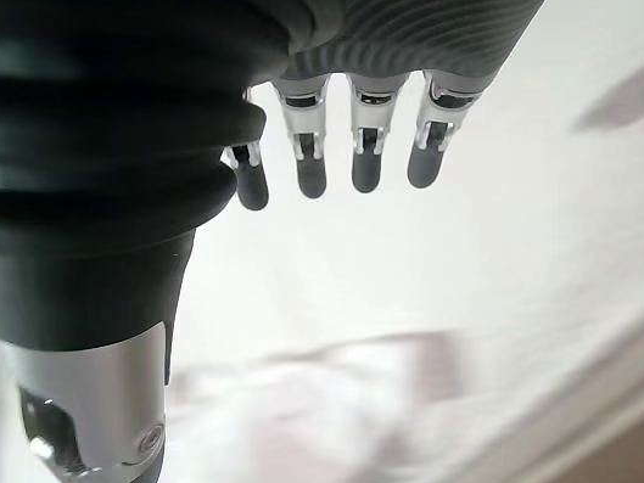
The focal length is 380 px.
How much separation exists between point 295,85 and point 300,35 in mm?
54

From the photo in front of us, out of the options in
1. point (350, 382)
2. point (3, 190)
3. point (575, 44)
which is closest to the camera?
point (3, 190)

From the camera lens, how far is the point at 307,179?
0.588 feet

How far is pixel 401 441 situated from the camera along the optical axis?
315mm

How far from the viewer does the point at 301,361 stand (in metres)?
0.364

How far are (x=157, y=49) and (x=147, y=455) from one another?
76 millimetres

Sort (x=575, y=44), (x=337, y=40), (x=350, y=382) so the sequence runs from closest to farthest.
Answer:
(x=337, y=40), (x=575, y=44), (x=350, y=382)

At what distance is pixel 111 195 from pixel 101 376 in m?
0.031

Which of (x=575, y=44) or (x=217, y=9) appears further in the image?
(x=575, y=44)

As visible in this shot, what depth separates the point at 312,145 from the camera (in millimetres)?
164

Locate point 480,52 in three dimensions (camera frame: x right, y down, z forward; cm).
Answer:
(3.9, -4.7, 9.7)

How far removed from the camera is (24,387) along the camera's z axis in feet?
0.201

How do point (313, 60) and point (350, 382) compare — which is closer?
point (313, 60)

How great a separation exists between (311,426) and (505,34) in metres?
0.339

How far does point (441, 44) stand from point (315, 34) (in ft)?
0.119

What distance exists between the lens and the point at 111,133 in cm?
4.6

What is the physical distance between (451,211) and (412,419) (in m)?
0.172

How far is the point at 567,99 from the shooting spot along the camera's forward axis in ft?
0.842

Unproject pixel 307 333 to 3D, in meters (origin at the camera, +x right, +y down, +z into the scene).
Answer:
(-0.014, 0.089, 0.367)

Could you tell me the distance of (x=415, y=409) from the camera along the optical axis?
306mm

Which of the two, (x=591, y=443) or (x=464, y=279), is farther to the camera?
(x=591, y=443)

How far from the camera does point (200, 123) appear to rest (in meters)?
0.055

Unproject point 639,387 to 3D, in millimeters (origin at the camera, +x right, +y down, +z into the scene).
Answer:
(290, 133, 339)
